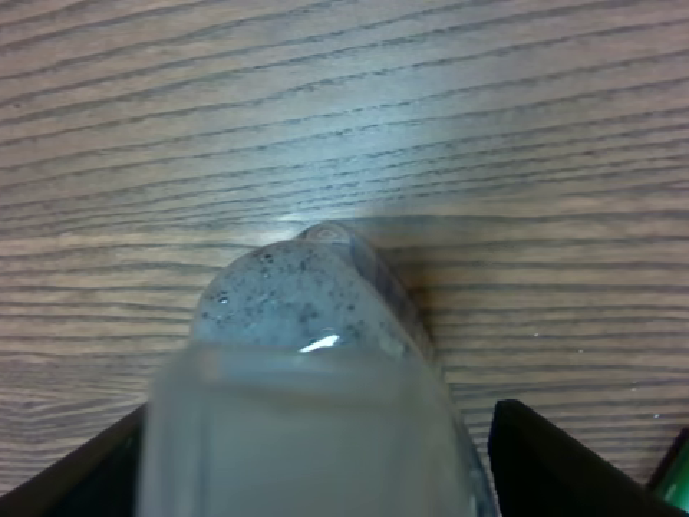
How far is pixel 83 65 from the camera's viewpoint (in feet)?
0.603

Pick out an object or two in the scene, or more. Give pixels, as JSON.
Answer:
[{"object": "bottle", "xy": [302, 331]}]

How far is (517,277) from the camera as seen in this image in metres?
0.181

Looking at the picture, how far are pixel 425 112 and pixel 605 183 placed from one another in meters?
0.072

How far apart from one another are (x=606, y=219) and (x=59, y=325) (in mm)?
227

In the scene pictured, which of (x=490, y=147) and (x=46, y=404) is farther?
(x=46, y=404)

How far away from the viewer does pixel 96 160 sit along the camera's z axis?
0.188 meters

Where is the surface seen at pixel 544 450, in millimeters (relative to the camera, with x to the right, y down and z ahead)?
(31, 29, 72)

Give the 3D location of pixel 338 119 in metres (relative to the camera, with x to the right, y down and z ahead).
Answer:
(-0.003, -0.053, 0.180)

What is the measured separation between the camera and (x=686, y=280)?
0.178m

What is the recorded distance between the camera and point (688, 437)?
182 millimetres

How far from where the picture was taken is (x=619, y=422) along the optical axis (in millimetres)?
185

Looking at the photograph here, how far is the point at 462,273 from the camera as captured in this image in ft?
0.600

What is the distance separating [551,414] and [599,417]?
18 mm

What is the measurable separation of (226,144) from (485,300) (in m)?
0.119

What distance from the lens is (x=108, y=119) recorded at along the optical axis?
0.609 feet

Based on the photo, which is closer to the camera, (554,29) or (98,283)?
(554,29)
